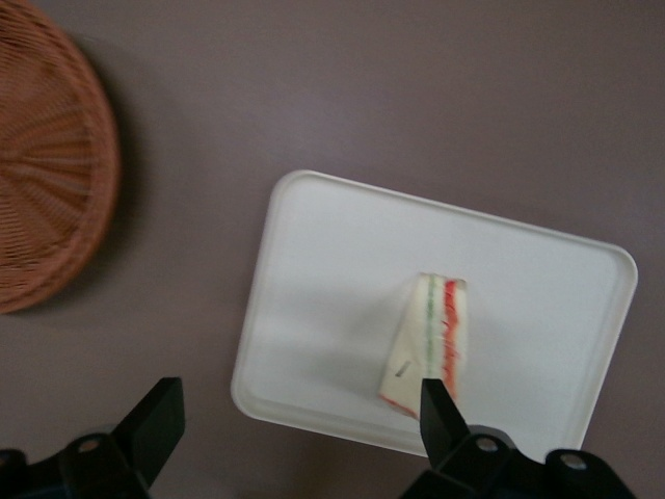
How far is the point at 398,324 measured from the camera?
41.8cm

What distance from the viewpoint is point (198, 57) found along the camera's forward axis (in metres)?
0.390

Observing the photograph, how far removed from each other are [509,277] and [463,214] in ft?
0.263

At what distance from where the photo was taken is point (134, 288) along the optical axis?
417mm

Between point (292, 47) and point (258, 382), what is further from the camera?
point (258, 382)

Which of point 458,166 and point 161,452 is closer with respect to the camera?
point 161,452

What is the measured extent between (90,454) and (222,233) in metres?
0.323

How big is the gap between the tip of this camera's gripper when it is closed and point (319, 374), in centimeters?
27.3

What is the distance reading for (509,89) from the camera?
0.389 meters

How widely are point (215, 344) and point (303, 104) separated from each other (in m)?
0.262

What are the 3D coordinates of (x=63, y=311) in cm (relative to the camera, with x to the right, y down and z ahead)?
(-28.6, 5.9, 42.1)

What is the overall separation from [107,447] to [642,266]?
0.482 meters

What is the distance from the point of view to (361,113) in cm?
39.5

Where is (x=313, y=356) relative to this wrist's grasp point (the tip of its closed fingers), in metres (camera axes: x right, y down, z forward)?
(-0.011, 0.054, 0.260)

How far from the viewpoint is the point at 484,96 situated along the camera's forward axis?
0.390 metres

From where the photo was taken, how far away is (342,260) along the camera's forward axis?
0.410 metres

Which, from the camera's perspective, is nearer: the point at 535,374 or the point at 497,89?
the point at 497,89

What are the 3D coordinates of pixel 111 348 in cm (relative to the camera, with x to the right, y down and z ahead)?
(-23.8, 10.0, 42.6)

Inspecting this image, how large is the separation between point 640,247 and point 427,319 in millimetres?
227

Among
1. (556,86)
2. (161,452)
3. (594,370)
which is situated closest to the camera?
(161,452)

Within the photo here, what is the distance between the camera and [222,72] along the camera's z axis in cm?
39.1

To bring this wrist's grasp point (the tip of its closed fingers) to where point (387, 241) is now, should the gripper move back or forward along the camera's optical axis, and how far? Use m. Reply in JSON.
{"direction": "forward", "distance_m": 0.244}

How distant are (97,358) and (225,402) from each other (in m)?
0.145

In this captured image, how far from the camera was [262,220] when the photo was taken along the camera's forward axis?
408 mm

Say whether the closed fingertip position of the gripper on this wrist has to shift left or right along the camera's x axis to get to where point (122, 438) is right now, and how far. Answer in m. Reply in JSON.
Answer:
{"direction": "left", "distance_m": 0.048}

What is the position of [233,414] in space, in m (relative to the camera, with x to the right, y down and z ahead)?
(-0.110, 0.172, 0.434)

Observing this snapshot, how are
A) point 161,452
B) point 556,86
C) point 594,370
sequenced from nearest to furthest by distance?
point 161,452 < point 556,86 < point 594,370
